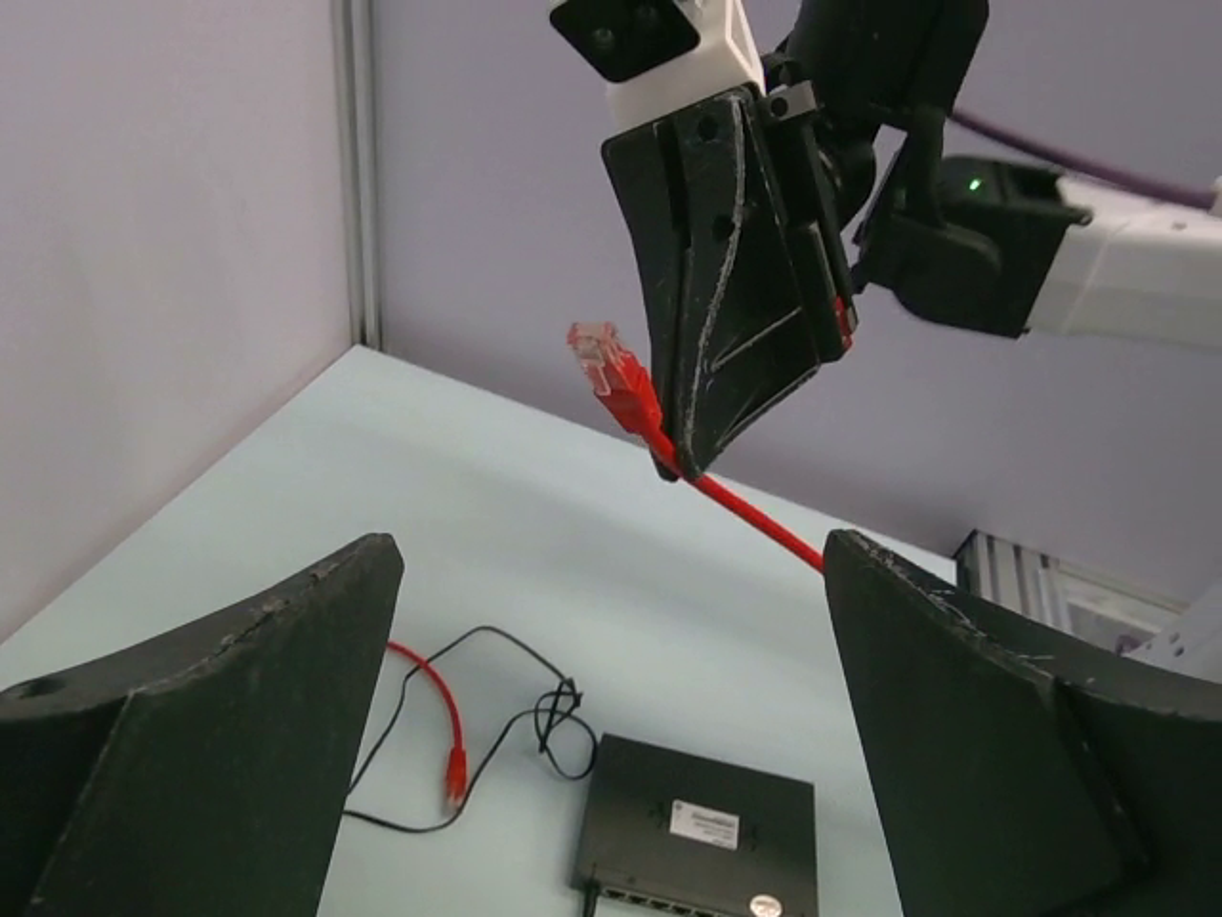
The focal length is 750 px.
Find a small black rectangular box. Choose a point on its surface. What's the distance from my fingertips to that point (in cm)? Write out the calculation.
Where the fingertips would meet: at (608, 553), depth ≈ 14.9 cm
Small black rectangular box: at (684, 831), depth ≈ 49.4 cm
Ahead = object depth - fingertip depth = 49.4 - 14.9 = 34.5 cm
Right of the fingertips ≈ 4.6 cm
Down from the fingertips ≈ 22.7 cm
Distance = sqrt(ahead^2 + right^2 + down^2) = sqrt(34.5^2 + 4.6^2 + 22.7^2) = 41.6 cm
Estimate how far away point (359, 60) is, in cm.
67.7
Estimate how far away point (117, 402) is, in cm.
55.8
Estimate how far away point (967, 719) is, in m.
0.09
